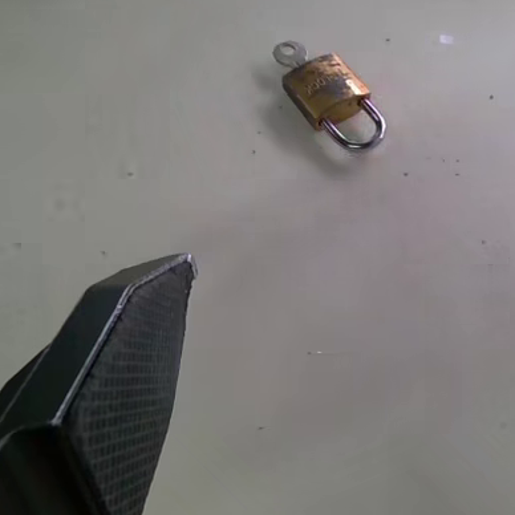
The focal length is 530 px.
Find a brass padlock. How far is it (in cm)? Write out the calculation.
Pixel: (323, 86)
Opposite edges: (304, 116), (351, 72)
Span in pixels = √((351 − 304)² + (116 − 72)²) = 64 px
Physical span ≈ 2.5 cm
Distance = focal length × physical span / span in pixels = 530 × 2.5 / 64 = 20.7 cm
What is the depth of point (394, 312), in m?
0.156
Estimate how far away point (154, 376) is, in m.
0.079
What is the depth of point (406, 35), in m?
0.220
